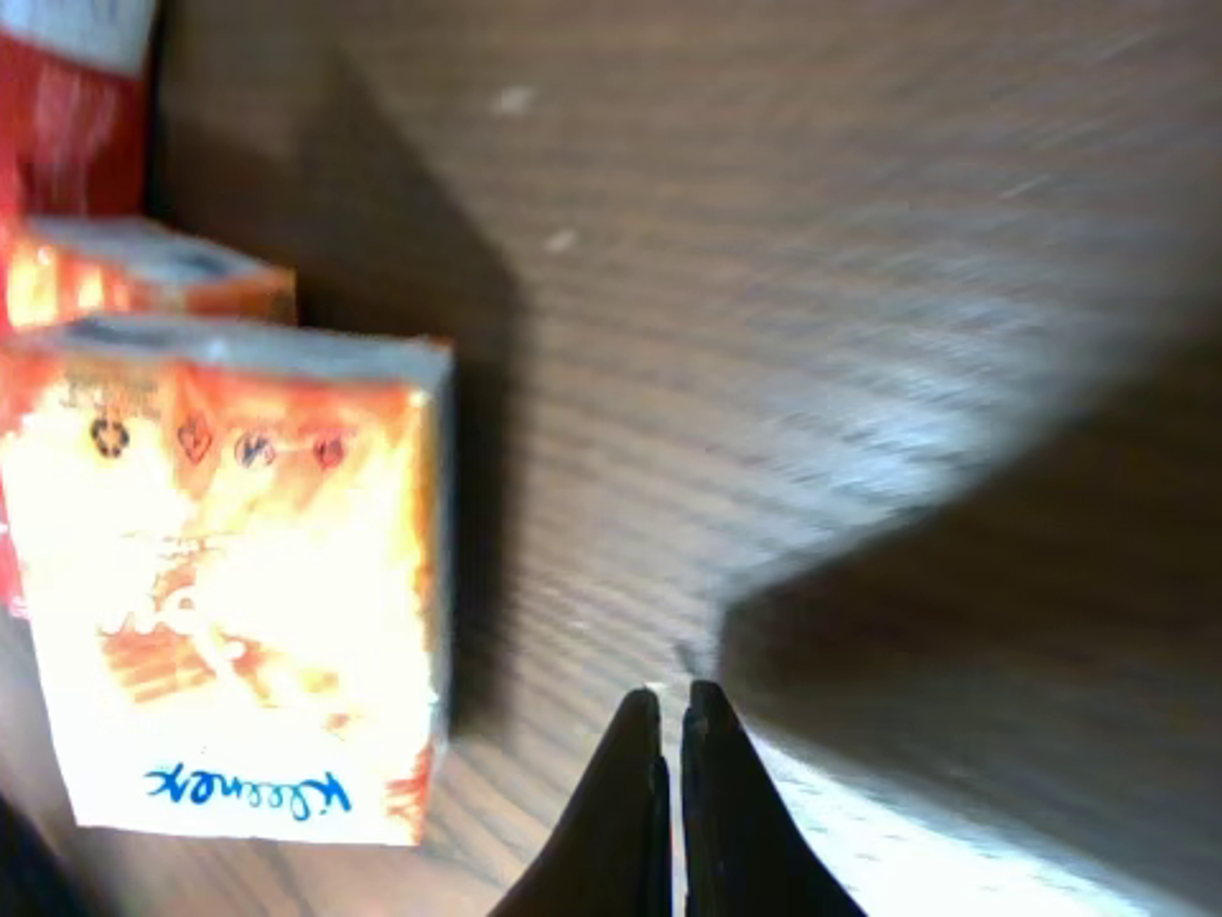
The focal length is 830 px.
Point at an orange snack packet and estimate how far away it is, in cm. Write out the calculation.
Position in the image: (220, 447)
Edge pixels: (22, 578), (447, 582)
Span in pixels = √((447 − 22)² + (582 − 578)²) = 425 px
Physical span ≈ 5.3 cm
Distance = focal length × physical span / span in pixels = 830 × 5.3 / 425 = 10.4 cm
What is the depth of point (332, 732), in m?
0.113
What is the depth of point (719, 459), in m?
0.095
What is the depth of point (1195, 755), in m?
0.072
